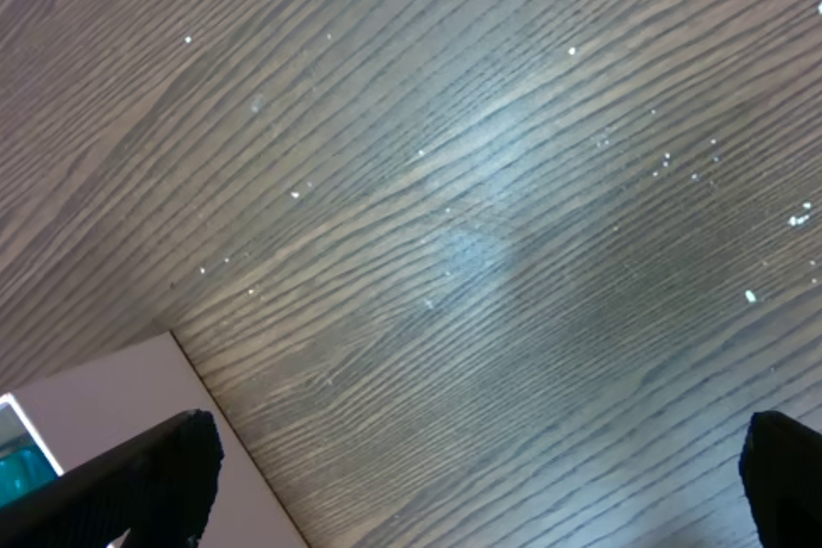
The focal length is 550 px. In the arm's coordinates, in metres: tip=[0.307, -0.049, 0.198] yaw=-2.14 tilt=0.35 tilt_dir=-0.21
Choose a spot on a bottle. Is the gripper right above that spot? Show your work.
Bottle: pixel (5, 479)
Where the gripper would land: (523, 265)
Error right in the image ~ -0.310 m
Error up in the image ~ -0.135 m
Image right, in the arm's axes = (cos(yaw), sin(yaw)) = (cos(-2.14), sin(-2.14)) = (-0.539, -0.842)
Image up, in the arm's axes = (-sin(yaw), cos(yaw)) = (0.842, -0.539)
Move = error right * image right + error up * image up = -0.310 * (-0.539, -0.842) + (-0.135) * (0.842, -0.539) = (0.053, 0.334) m
New position = tip + move = (0.307, -0.049) + (0.053, 0.334) = (0.360, 0.285) m
Distance to move = sqrt(0.053**2 + 0.334**2) = 0.338 m
Lined up (within 0.02 m)? 0.338 >= 0.02, so no
